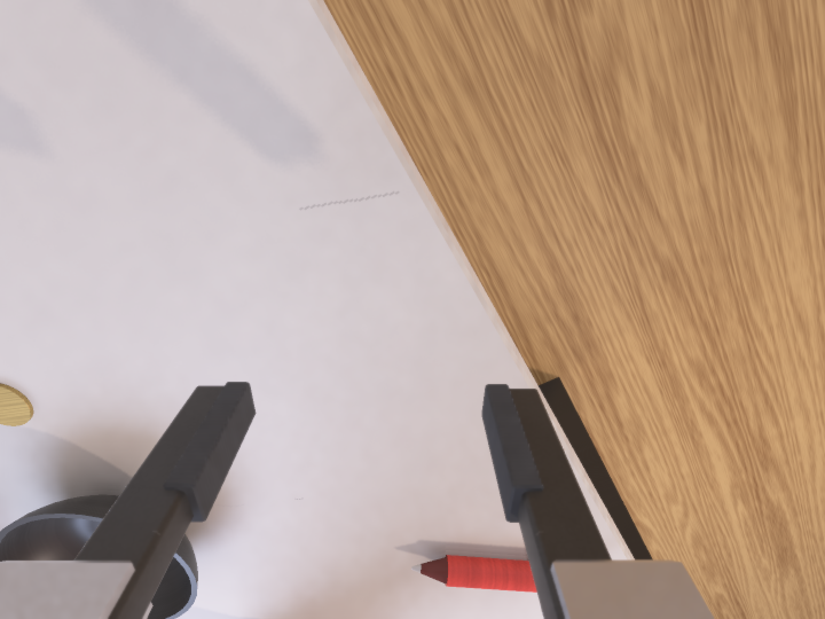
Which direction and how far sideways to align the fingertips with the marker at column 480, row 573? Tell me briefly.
About 0.054 m to the right.
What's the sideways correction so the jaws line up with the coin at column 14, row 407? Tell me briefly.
Looks like 0.177 m to the left.
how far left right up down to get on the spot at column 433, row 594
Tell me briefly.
About 0.028 m to the right and 0.214 m down.
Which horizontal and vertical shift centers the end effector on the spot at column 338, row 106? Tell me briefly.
I'd say 0.011 m to the left and 0.077 m up.
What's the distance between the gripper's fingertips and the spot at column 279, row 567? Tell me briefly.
Around 0.206 m, I'd say.
